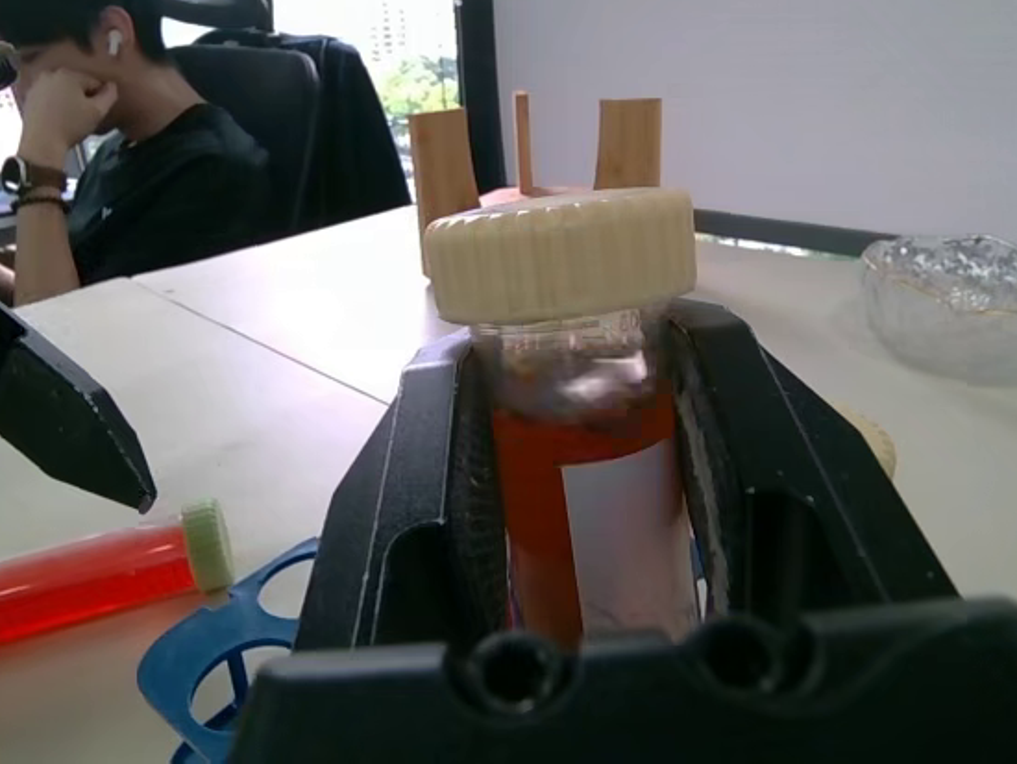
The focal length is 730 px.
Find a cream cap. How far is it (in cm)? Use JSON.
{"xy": [564, 256], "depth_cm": 7.8}
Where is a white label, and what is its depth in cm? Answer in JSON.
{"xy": [627, 505], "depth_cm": 8.8}
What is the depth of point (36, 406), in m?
0.198
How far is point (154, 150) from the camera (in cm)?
95.8
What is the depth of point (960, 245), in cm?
45.3
